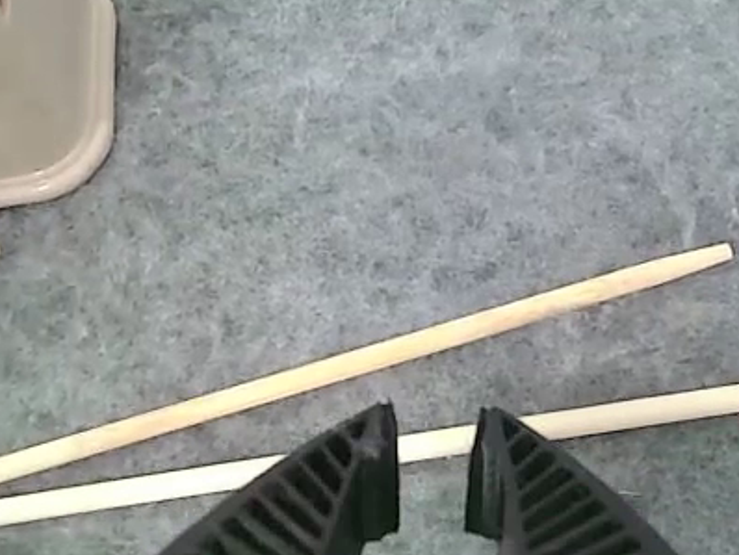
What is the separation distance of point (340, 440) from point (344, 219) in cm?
8.7

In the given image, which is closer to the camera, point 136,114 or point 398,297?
point 398,297

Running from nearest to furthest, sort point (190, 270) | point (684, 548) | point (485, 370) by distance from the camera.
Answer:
point (684, 548) < point (485, 370) < point (190, 270)

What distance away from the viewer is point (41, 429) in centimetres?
19.1

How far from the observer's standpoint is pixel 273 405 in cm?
18.4

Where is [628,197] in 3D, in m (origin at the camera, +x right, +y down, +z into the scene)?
(0.060, -0.018, 0.188)

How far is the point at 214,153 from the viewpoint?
0.22 m

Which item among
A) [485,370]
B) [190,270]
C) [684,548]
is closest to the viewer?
[684,548]

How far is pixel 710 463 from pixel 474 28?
4.87 inches

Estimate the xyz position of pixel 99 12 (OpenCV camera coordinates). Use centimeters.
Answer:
(-7.1, -7.0, 23.4)

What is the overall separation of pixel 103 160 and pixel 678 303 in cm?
14.4

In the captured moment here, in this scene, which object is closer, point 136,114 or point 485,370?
point 485,370

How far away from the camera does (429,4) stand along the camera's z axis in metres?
0.22

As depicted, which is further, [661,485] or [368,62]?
[368,62]

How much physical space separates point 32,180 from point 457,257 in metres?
0.10

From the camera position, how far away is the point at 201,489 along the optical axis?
6.98 inches

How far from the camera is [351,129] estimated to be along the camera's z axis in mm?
211

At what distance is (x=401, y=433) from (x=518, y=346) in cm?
3.1

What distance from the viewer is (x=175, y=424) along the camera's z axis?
0.607ft

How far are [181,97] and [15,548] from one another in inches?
4.51

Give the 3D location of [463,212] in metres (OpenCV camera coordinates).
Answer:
(0.022, -0.015, 0.195)

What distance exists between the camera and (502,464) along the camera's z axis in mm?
117

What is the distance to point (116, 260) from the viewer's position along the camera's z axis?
207mm
